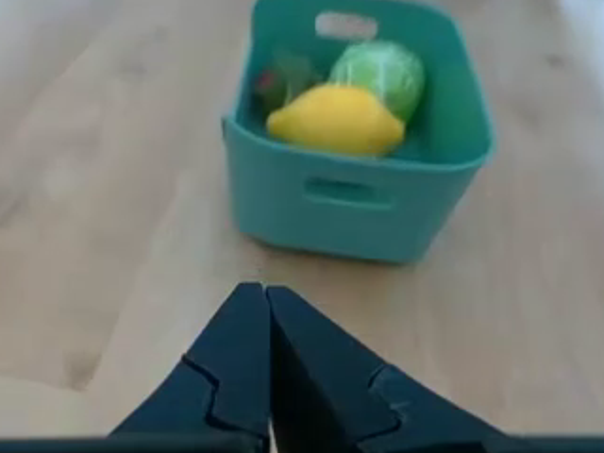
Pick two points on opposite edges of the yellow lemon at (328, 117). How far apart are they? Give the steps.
True span ≈ 5.9 cm
Opposite edges: (275, 111), (403, 126)
Span in pixels = sqrt((403 - 275)^2 + (126 - 111)^2) = 129 px
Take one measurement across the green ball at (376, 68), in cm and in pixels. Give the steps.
True span ≈ 4.5 cm
Opposite edges: (345, 52), (421, 93)
Span in pixels = sqrt((421 - 345)^2 + (93 - 52)^2) = 86 px
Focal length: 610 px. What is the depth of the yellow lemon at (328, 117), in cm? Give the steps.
Depth = focal length * true span / span in pixels = 610 * 5.9 / 129 = 27.9 cm
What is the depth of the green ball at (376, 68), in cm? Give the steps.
Depth = focal length * true span / span in pixels = 610 * 4.5 / 86 = 31.9 cm
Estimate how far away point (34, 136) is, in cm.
31.8
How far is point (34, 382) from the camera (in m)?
0.21
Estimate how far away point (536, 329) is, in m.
0.24
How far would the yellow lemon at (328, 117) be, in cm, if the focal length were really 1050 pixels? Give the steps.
Depth = focal length * true span / span in pixels = 1050 * 5.9 / 129 = 48.0 cm
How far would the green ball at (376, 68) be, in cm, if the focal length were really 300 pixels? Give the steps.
Depth = focal length * true span / span in pixels = 300 * 4.5 / 86 = 15.7 cm
